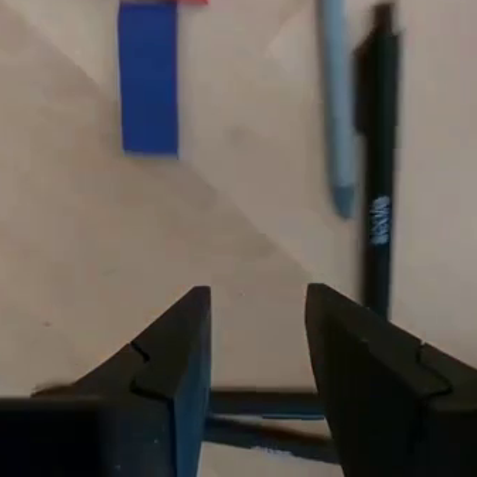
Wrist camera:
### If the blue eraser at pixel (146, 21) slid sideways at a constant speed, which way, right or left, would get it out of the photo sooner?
Left.

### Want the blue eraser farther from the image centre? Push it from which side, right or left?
Right.

